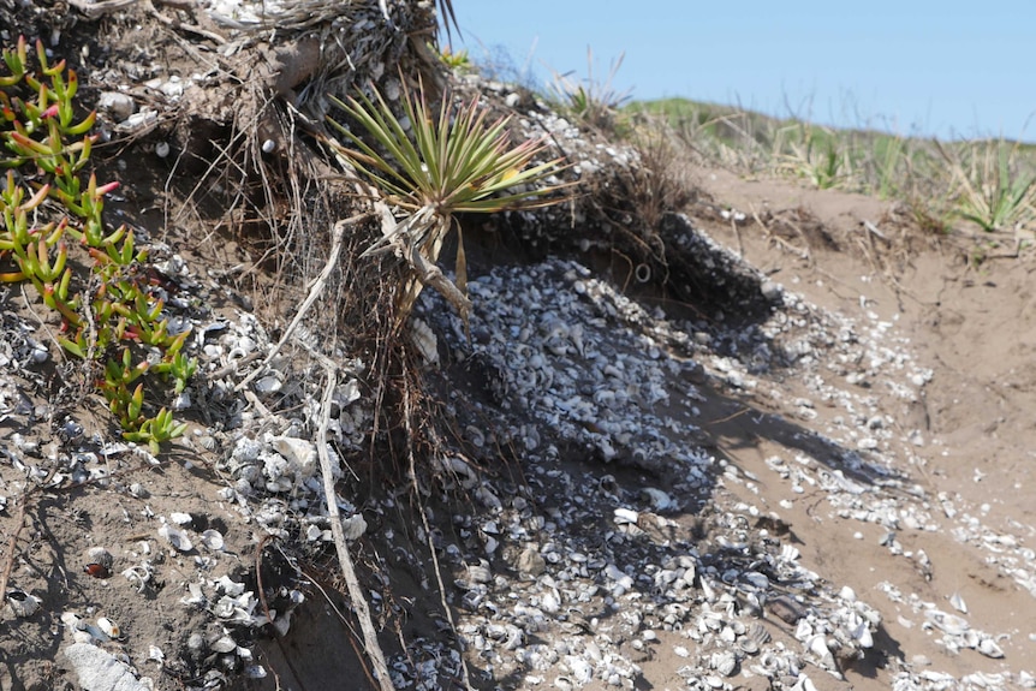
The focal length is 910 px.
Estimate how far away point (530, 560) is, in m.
3.697
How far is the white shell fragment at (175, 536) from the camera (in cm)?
265.4
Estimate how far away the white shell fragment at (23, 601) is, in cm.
232.0
